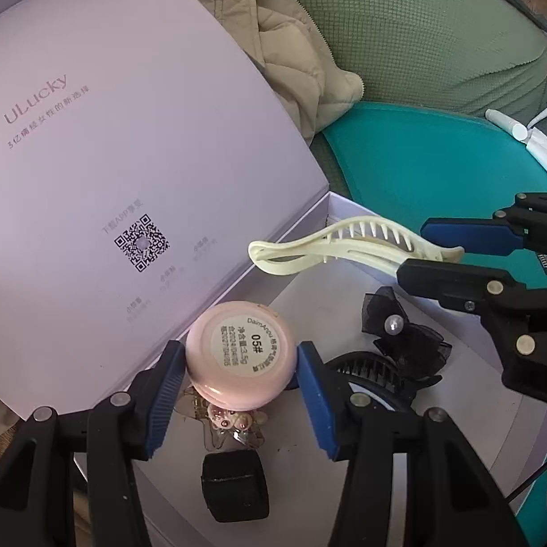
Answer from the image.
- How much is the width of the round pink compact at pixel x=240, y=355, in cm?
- 4.6 cm
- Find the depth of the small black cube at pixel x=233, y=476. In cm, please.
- 10.4 cm
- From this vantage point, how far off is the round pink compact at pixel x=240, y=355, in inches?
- 4.3 in
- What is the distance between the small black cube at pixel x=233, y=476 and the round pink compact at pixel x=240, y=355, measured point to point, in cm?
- 6.3 cm
